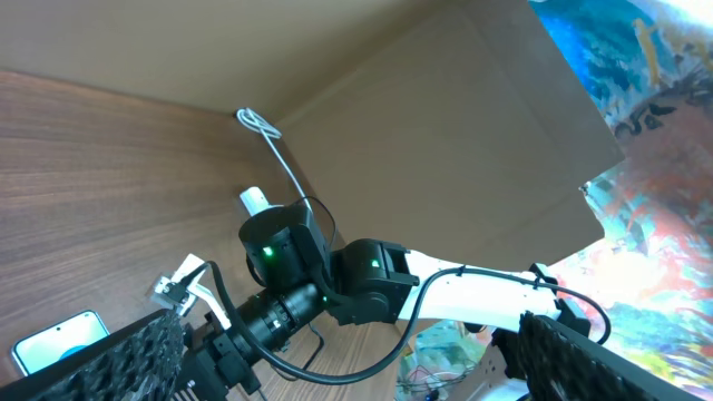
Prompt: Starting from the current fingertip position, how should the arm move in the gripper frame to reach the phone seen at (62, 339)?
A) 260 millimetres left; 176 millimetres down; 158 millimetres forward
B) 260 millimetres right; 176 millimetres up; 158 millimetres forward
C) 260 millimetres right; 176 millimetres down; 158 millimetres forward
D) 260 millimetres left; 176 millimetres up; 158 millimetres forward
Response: A)

